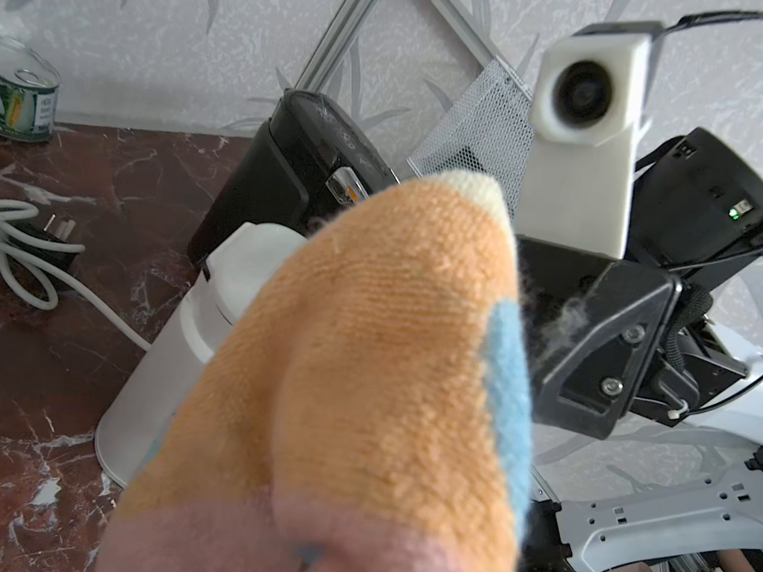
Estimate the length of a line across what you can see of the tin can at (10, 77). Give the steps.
True size ≈ 9.5 cm
Edges: (2, 135), (16, 41)
Size in pixels = √((16 − 2)² + (135 − 41)²) = 95 px
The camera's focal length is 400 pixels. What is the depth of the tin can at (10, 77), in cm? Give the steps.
Distance = focal length × true size / size in pixels = 400 × 9.5 / 95 = 40.0 cm
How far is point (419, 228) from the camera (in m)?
0.07
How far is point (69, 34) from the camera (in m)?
0.46
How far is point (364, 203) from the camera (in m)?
0.08
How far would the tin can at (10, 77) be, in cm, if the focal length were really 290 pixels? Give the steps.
Distance = focal length × true size / size in pixels = 290 × 9.5 / 95 = 29.0 cm
